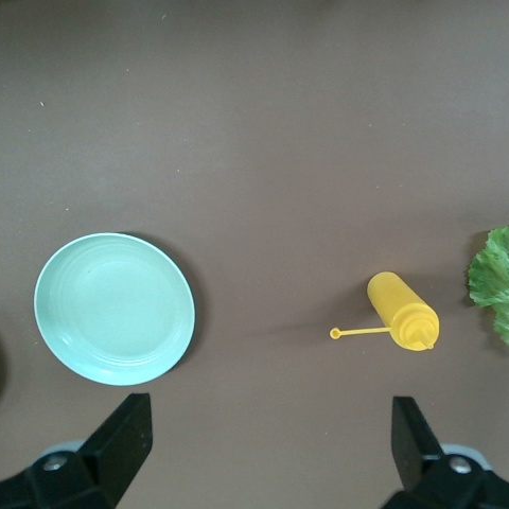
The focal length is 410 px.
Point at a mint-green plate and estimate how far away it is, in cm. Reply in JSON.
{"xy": [112, 299], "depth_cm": 52.5}
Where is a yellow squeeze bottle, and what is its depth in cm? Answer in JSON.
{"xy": [411, 322], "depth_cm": 38.5}
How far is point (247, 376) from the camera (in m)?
0.554
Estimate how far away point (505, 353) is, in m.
0.553
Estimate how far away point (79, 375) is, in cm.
55.2
